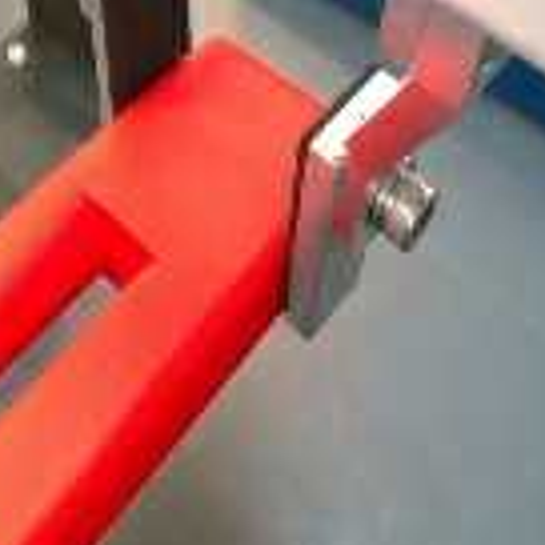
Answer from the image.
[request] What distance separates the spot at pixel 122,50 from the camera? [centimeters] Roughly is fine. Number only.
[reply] 14
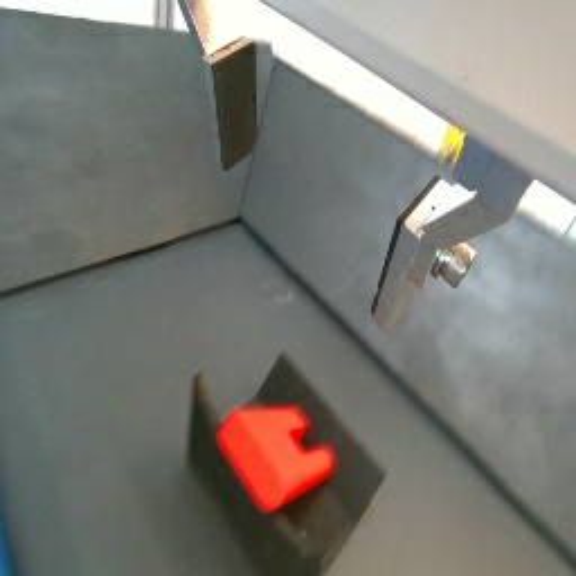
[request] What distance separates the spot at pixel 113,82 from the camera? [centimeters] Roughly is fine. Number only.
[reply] 41
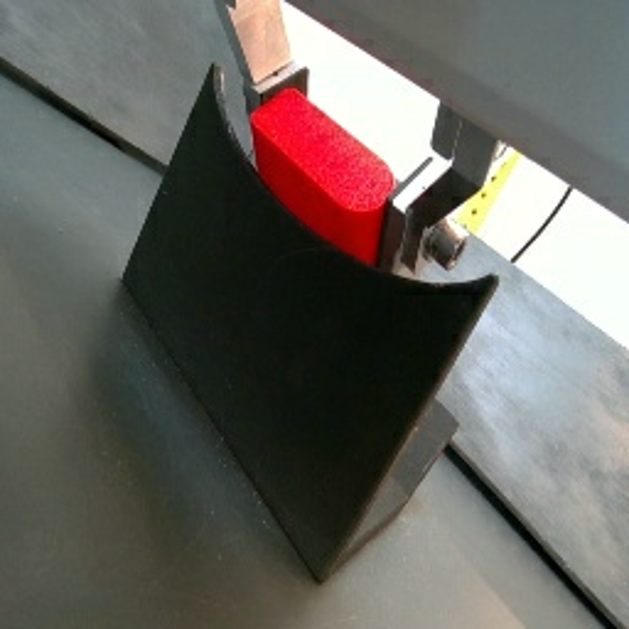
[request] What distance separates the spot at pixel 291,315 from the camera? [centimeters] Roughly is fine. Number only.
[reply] 12
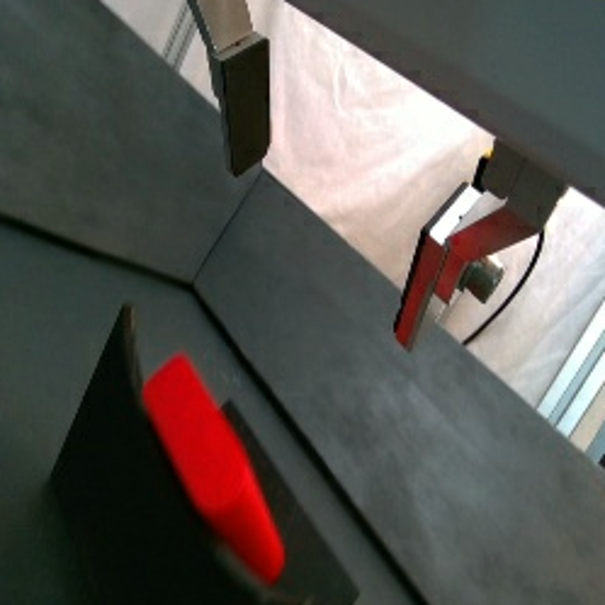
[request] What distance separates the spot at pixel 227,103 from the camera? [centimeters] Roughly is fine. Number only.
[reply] 14
